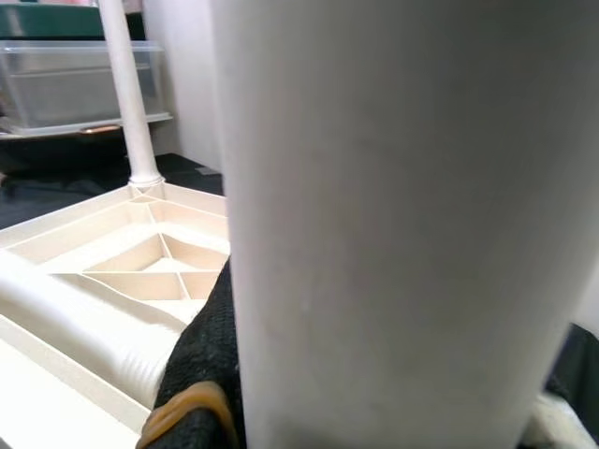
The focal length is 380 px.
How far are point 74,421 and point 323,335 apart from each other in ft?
0.790

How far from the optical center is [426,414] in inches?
2.40

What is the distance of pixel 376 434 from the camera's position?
0.208ft

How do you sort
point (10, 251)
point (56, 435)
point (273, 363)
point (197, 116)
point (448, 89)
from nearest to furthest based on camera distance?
point (448, 89)
point (273, 363)
point (56, 435)
point (10, 251)
point (197, 116)

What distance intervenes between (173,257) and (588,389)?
40.3 centimetres

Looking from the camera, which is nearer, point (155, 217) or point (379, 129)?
point (379, 129)

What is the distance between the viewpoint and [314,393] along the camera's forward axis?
63mm

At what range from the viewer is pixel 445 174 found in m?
0.045

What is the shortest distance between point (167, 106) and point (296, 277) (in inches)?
32.83

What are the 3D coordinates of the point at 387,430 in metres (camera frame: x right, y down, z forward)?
(0.015, 0.035, 0.063)

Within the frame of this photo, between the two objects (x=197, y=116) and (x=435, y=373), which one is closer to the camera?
(x=435, y=373)

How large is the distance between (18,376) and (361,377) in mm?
288

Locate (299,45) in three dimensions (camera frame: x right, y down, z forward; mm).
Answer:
(0, -21, 46)

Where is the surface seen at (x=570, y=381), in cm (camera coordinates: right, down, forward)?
(21.2, 12.6, 29.5)

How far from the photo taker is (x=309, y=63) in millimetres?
46

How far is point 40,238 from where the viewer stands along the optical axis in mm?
432

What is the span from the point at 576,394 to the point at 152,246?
16.42 inches

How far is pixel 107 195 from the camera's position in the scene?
525mm

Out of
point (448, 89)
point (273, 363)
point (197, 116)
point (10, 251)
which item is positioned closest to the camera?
point (448, 89)

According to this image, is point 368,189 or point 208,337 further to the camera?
point 208,337

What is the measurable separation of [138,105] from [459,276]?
1.787ft

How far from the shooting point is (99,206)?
515 mm

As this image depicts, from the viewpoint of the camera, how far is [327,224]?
52mm
